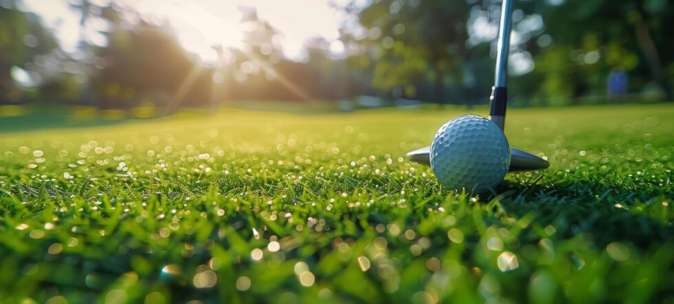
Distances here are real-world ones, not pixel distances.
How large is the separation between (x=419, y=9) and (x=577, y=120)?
13385 mm

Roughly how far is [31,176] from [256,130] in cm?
640

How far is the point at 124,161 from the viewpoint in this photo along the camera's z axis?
10.4 ft

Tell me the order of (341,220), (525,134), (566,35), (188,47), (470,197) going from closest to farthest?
1. (341,220)
2. (470,197)
3. (525,134)
4. (566,35)
5. (188,47)

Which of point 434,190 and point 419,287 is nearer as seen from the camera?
point 419,287

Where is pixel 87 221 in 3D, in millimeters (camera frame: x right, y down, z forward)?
(-810, 225, 1242)

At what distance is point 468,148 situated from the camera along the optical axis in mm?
1720

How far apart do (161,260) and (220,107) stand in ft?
119

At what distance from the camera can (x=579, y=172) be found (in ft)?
7.35

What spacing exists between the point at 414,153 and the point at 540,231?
109 cm

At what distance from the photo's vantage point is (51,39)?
32.4 meters

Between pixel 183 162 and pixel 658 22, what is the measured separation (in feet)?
89.3

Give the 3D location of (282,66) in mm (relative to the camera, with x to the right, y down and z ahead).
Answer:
(-6671, -10386, 46412)

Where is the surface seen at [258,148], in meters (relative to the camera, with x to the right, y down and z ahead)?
(-0.91, -0.04, 4.40)

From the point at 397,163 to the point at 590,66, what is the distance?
34.2 m

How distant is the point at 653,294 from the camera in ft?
2.51

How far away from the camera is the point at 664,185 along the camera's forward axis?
1792mm

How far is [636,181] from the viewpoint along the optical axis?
1942 mm

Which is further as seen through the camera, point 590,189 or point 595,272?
point 590,189

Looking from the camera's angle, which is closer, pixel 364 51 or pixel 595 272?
pixel 595 272

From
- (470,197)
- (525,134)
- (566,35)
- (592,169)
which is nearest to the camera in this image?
(470,197)

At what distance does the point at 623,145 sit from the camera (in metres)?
3.80

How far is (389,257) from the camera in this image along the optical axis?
38.2 inches
